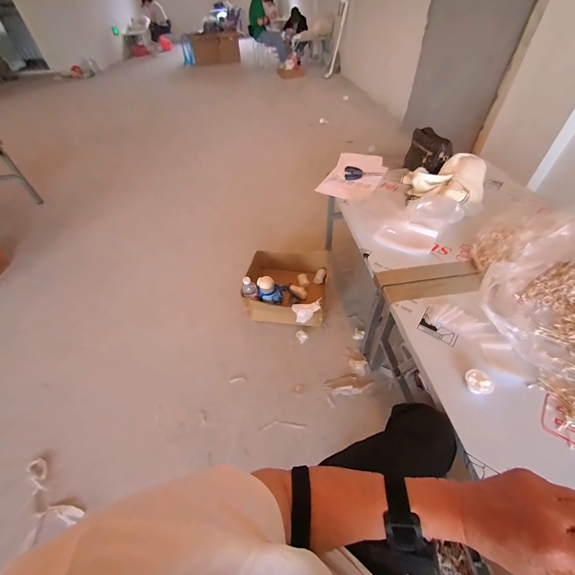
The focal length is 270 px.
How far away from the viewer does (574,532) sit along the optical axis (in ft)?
0.72

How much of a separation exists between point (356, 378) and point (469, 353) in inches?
19.70

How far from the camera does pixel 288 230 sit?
1.76 meters

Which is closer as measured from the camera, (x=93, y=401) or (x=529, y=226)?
(x=529, y=226)

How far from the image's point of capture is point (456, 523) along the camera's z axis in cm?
26.8

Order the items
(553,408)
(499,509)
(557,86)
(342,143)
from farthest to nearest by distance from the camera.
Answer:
(342,143)
(557,86)
(553,408)
(499,509)

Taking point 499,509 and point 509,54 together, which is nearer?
point 499,509

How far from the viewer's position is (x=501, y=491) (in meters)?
0.26

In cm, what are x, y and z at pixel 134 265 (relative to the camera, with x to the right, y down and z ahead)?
(-84.1, -12.3, 149.8)

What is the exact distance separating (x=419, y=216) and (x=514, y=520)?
91.2cm

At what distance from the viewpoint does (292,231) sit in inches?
69.49

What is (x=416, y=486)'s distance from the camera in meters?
0.30

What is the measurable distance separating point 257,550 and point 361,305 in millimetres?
1177

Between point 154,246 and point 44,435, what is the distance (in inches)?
40.07

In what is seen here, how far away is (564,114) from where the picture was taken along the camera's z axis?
132.5 cm

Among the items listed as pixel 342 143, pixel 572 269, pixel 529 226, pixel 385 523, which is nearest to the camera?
pixel 385 523

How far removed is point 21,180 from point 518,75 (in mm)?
3349

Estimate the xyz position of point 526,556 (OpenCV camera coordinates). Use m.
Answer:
(0.201, 0.226, 0.229)

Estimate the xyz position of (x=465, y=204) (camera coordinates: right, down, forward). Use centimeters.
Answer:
(65.4, -30.3, 100.1)

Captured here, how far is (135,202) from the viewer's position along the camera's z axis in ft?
5.40

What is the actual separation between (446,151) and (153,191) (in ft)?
5.03

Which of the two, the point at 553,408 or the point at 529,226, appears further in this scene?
the point at 529,226

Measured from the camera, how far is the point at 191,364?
65.64 inches
